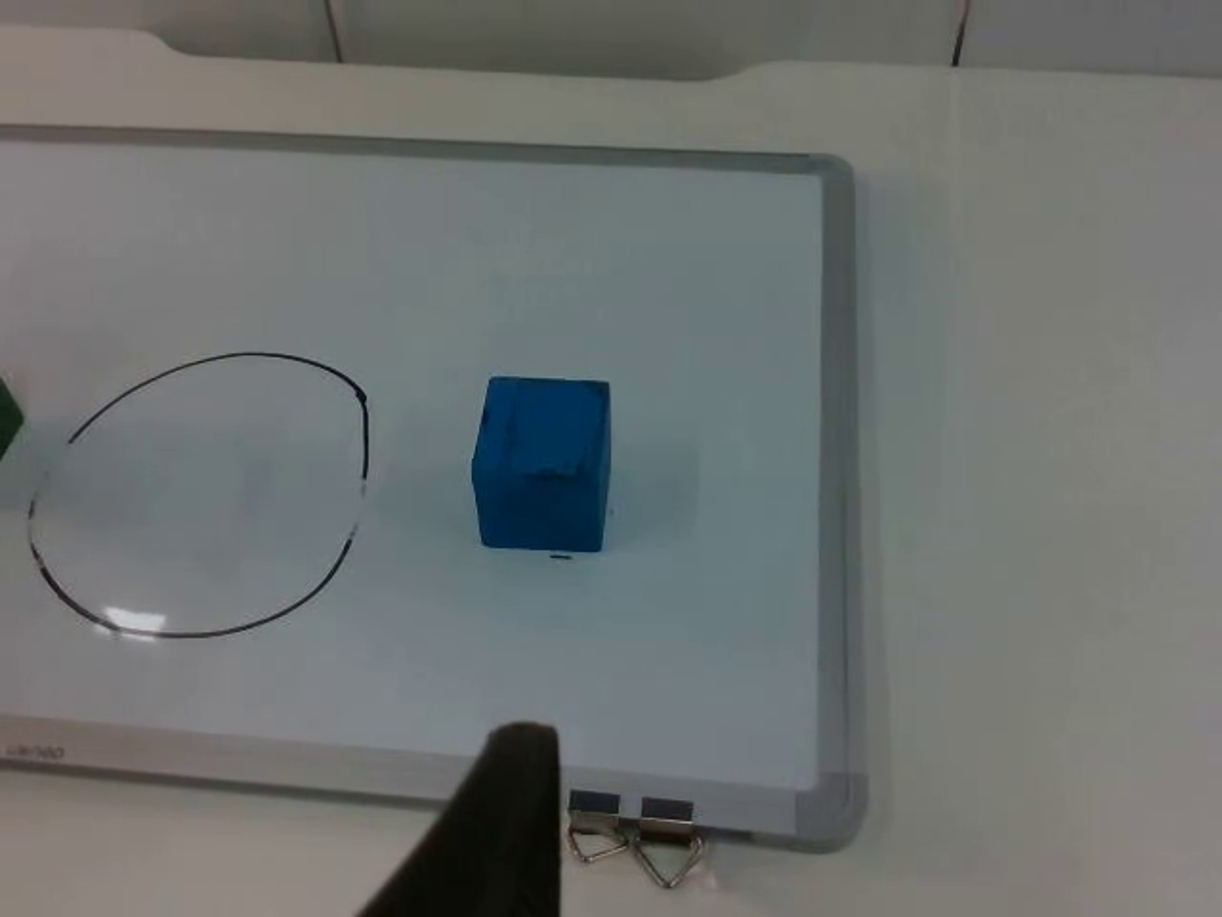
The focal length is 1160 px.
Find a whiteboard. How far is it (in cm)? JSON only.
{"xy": [764, 383], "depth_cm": 53.8}
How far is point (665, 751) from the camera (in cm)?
41.9
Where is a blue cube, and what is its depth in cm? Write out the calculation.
Pixel: (543, 463)
Endpoints: (537, 550), (545, 378)
Size in pixels = sqrt((545 - 537)^2 + (550 - 378)^2) = 172 px
Real size ≈ 7.0 cm
Depth = focal length * real size / size in pixels = 1160 * 7.0 / 172 = 47.2 cm
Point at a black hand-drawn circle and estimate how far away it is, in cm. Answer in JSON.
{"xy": [197, 491], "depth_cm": 50.6}
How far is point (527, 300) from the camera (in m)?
0.580
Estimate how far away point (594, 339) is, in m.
0.560
